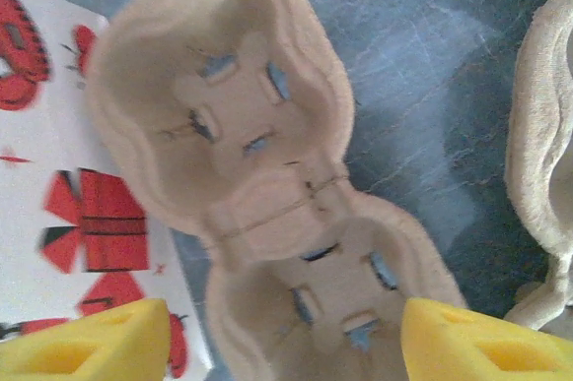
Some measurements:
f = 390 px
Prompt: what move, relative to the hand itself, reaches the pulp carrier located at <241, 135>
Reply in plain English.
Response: 0.9 inches left, 0.0 inches up and 4.9 inches forward, relative to the hand.

